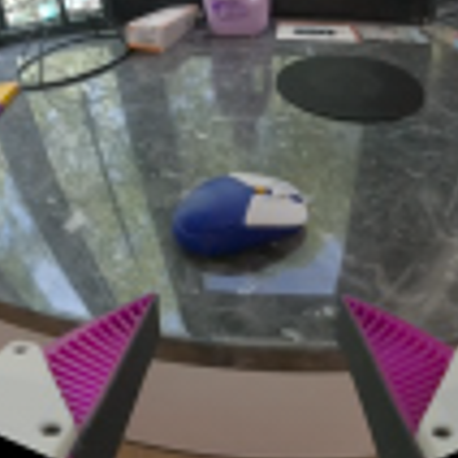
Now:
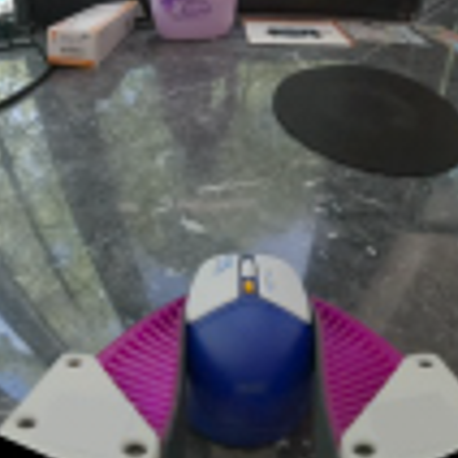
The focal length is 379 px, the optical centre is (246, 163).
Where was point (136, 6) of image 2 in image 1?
[195, 9]
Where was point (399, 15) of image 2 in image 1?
[412, 19]
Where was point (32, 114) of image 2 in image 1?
[113, 82]
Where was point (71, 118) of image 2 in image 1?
[140, 82]
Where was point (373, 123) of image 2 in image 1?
[344, 90]
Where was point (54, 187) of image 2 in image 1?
[123, 117]
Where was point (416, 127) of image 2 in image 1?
[378, 95]
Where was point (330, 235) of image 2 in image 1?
[281, 145]
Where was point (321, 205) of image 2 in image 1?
[283, 131]
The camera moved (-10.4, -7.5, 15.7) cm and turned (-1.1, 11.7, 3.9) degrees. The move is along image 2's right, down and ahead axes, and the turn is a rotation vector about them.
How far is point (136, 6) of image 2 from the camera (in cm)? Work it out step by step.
Same point in image 1: (195, 9)
Lens distortion: too large to triangulate
Depth by eye ≈ 56.3 cm
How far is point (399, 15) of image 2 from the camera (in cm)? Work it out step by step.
Same point in image 1: (412, 19)
Lens distortion: too large to triangulate
Depth by eye ≈ 64.9 cm
